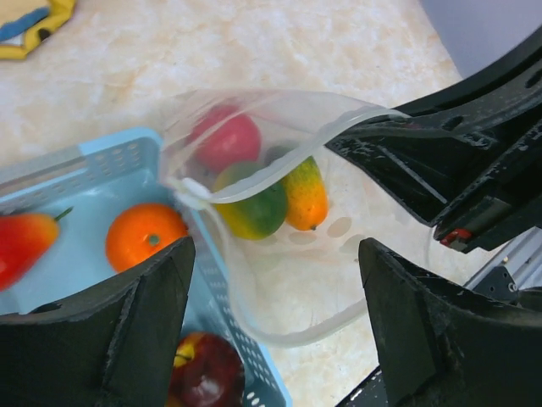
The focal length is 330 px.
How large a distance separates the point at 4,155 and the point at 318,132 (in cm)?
32.2

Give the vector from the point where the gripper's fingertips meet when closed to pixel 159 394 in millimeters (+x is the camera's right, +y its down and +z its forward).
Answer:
(-38, 43, -43)

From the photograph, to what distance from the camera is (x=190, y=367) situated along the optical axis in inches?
11.32

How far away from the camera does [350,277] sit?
43.1cm

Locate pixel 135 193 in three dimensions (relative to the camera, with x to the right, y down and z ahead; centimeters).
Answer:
(-15.2, -1.1, 35.6)

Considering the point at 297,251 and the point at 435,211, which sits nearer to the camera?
the point at 435,211

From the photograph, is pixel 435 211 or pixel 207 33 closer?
pixel 435 211

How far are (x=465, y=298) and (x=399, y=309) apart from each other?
0.022 meters

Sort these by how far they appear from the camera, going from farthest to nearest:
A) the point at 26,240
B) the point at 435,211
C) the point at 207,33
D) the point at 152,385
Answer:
the point at 207,33, the point at 26,240, the point at 435,211, the point at 152,385

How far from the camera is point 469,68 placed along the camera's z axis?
0.593 metres

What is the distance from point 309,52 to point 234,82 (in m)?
0.132

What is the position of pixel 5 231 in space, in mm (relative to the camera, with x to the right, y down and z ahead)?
(-226, 23, 274)

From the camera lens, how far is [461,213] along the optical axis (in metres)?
0.158

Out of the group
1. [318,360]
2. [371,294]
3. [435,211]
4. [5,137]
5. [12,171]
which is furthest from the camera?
[318,360]

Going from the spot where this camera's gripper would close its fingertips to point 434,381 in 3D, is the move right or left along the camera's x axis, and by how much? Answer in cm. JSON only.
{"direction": "right", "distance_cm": 3.7}

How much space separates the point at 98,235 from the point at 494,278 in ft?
1.827

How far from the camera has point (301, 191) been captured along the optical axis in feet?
1.124

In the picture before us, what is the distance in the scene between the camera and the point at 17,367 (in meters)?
0.053

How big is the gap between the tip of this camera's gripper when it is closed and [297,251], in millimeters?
267

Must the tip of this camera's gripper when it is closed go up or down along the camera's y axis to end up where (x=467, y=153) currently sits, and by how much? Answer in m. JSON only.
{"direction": "up", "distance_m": 0.043}

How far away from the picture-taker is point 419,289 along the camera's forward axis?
88mm

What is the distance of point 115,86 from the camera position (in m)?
0.373

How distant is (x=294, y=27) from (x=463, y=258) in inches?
16.92

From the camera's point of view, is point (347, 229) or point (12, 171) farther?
point (347, 229)

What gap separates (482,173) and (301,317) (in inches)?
11.85

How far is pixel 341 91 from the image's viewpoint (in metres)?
0.485

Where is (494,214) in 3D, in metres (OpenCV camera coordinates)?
(0.097, 0.004, 0.145)
